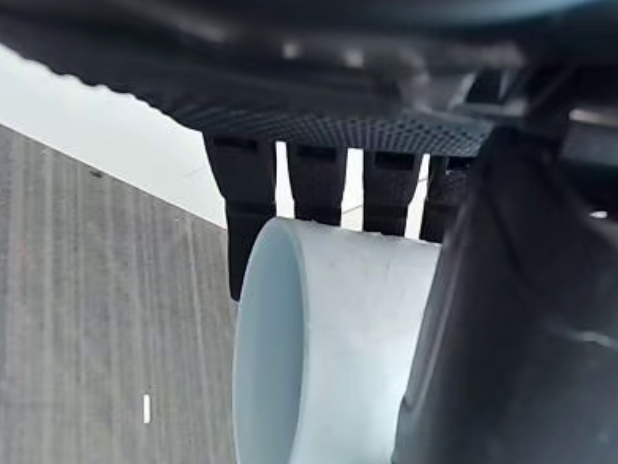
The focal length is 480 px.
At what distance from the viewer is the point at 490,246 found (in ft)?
0.17

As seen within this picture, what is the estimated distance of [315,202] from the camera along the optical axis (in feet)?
0.48

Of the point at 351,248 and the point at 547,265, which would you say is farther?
the point at 351,248

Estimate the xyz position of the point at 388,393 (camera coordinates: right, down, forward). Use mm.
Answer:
(16, 33, 95)

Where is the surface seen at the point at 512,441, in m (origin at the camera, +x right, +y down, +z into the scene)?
(0.024, 0.025, 0.053)

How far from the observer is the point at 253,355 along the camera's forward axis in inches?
5.77

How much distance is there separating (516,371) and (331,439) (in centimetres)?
5.2

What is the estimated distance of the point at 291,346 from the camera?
0.14m

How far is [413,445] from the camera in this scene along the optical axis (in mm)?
66

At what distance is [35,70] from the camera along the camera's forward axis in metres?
0.67

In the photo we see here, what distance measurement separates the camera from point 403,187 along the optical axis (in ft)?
0.42

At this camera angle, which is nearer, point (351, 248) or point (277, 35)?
point (277, 35)

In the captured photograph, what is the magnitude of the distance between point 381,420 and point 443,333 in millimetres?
44

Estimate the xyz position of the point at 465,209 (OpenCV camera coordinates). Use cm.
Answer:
(1.9, -0.3, 5.8)

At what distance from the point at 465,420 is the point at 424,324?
0.050ft

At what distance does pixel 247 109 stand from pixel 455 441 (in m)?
0.05

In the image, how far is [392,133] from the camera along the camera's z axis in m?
0.09

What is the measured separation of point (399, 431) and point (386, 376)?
2.1 centimetres

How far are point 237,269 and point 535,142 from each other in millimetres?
116

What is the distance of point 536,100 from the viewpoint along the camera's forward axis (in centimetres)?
5.1

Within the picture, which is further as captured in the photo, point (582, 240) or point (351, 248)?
point (351, 248)
